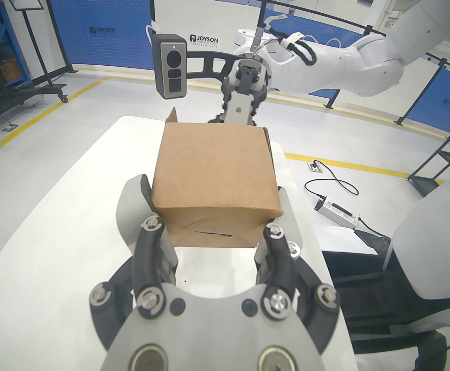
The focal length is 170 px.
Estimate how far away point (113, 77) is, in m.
2.591
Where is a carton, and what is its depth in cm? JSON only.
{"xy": [214, 168], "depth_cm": 11.0}
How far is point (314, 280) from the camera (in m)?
0.078
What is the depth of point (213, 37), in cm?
221.0
